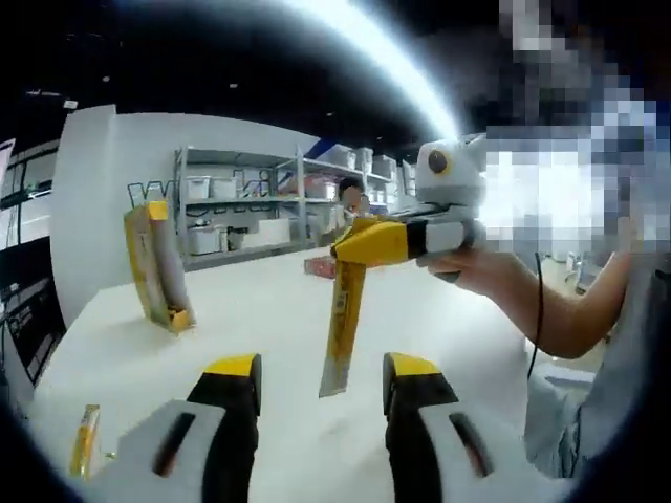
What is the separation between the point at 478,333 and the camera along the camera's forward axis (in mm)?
296

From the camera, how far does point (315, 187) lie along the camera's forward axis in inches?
133.47

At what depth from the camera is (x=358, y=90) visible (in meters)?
2.507

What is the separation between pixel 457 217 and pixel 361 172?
380.9 centimetres

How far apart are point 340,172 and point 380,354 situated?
11.978ft

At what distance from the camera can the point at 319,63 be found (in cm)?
186.9

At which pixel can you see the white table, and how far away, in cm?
(273, 313), 47.4 cm

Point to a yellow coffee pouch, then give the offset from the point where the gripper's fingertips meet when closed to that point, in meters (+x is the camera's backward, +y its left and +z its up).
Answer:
(157, 267), offset (-0.183, 0.305, 0.026)

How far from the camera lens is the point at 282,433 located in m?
0.162

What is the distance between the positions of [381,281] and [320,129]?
380.0 centimetres

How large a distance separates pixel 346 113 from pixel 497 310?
3.766 meters

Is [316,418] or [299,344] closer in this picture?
[316,418]

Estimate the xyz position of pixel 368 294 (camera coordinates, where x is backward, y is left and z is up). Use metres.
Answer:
(-0.558, -0.098, -0.105)

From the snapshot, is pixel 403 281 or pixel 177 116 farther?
pixel 177 116

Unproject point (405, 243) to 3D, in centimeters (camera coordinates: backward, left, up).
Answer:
(-13.8, -4.8, 0.7)

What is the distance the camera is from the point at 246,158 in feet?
8.325

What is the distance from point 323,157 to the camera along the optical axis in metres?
3.840

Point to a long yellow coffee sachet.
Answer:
(342,320)

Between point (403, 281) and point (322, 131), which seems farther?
point (322, 131)

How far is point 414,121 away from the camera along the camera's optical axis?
3.331 meters
